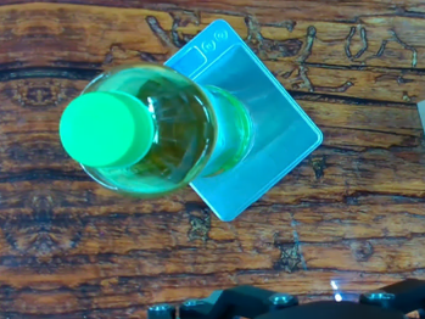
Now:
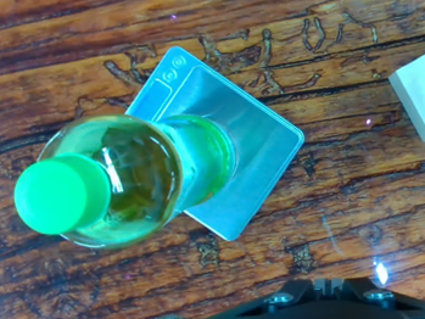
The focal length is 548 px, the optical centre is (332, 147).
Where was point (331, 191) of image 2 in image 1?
[334, 198]
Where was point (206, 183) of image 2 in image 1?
[223, 158]
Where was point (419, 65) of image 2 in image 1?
out of view
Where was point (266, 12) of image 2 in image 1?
[316, 10]
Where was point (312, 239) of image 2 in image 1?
[303, 240]
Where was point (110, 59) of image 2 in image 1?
[153, 14]
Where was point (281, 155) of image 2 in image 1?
[296, 150]
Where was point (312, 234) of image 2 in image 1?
[304, 235]
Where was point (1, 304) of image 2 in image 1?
out of view
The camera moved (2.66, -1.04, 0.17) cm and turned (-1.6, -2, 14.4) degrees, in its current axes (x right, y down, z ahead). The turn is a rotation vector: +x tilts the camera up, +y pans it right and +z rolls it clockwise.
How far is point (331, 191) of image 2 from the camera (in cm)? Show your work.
Match in image 1: (334, 198)
Lens distortion: small
Corrected for the turn = (334, 198) rotated by (1.6, 2, -14.4) degrees = (364, 178)
Disparity in x = 364 - 331 = 33 px
Pixels from centre = 364 - 332 = 32 px
Depth = (focal length × move right - pixels from centre × move ahead) / disparity = (548 × 2.66 - 32 × 0.17) / 33 = (1457.68 - 5.44) / 33 = 1452.24 / 33 = 44.0 cm
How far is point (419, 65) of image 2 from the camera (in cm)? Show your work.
Match in image 1: out of view, so can't triangulate
Estimated depth ≈ 37.6 cm
